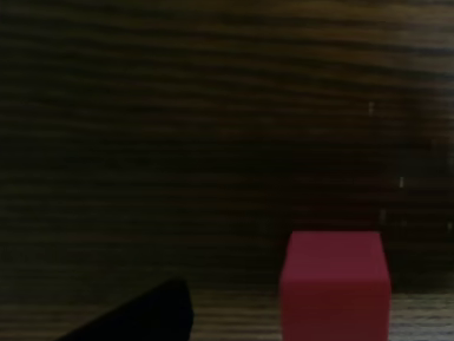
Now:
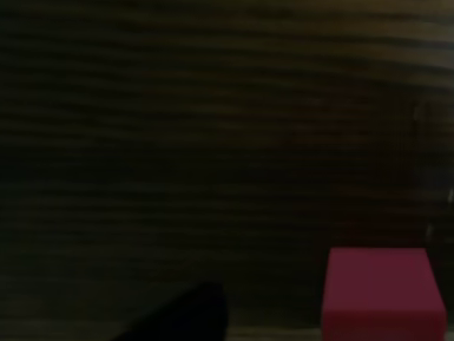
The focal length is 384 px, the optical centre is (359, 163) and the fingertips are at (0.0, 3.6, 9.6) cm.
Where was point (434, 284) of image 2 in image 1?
[384, 260]
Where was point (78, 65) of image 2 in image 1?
[57, 63]
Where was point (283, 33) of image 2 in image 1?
[249, 37]
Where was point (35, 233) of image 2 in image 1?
[9, 220]
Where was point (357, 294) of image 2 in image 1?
[312, 268]
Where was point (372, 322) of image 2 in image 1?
[324, 291]
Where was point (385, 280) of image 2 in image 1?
[340, 257]
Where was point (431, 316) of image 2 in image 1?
[376, 286]
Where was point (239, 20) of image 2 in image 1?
[209, 24]
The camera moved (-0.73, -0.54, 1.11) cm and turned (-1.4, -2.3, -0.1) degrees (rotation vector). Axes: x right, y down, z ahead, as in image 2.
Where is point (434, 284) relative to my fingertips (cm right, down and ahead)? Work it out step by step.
Same point in image 1: (384, 260)
Lens distortion: small
With the camera's turn undone = (384, 260) rotated by (1.4, 2.3, 0.1) degrees = (399, 250)
Shift in x = 399 - 434 = -35 px
Pixels from centre = 399 - 359 = 40 px
Depth = (focal length · move right - pixels from centre · move ahead) / shift = (384 · (-0.73) - 40 · 1.11) / (-35) = (-280.32 - 44.4) / (-35) = -324.72 / (-35) = 9.3 cm
Right of the camera = (x - centre x) · depth / focal length = (434 - 359) · 9.3 / 384 = 1.8 cm
Down from the camera = (y - centre y) · depth / focal length = (284 - 163) · 9.3 / 384 = 2.9 cm
From the fingertips = (right, down, depth) - fingertips = (1.8, 2.9, 9.3) - (0.0, 3.6, 9.6) = (1.8, -0.7, -0.3) cm
Is that point where the fingertips would close? yes
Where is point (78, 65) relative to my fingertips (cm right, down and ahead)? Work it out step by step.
Same point in image 1: (57, 63)
Lens distortion: small
With the camera's turn undone = (57, 63) rotated by (1.4, 2.3, 0.1) degrees = (80, 56)
Shift in y = 56 - 65 = -9 px, too small to triangulate
Estimated depth ≈ 9.3 cm
Right of the camera = (x - centre x) · depth / focal length = (78 - 359) · 9.3 / 384 = -6.8 cm
Down from the camera = (y - centre y) · depth / focal length = (65 - 163) · 9.3 / 384 = -2.4 cm
From the fingertips = (right, down, depth) - fingertips = (-6.8, -2.4, 9.3) - (0.0, 3.6, 9.6) = (-6.8, -6.0, -0.3) cm
Is that point where the fingertips would close? no
